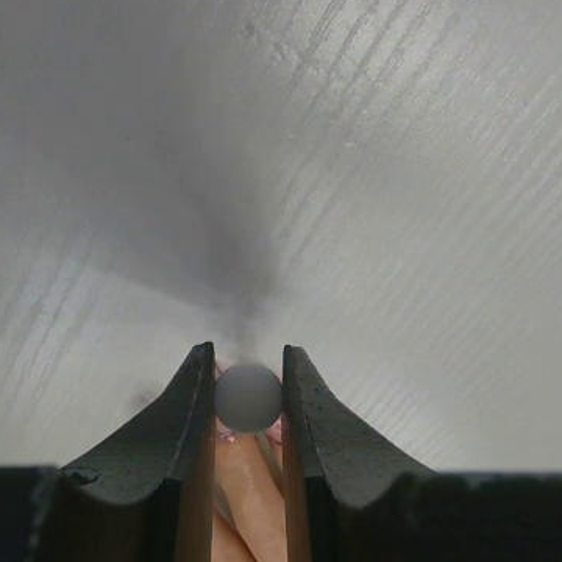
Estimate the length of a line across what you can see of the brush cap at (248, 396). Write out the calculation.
Physical size ≈ 1.5 cm
Edge pixels: (248, 364), (248, 433)
Size in pixels = 433 - 364 = 69 px
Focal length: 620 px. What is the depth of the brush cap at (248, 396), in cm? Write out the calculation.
Depth = focal length · physical size / size in pixels = 620 · 1.5 / 69 = 13.5 cm
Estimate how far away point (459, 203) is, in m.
0.144
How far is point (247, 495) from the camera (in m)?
0.176
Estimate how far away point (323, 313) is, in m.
0.161
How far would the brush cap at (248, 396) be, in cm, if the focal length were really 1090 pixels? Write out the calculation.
Depth = focal length · physical size / size in pixels = 1090 · 1.5 / 69 = 23.7 cm
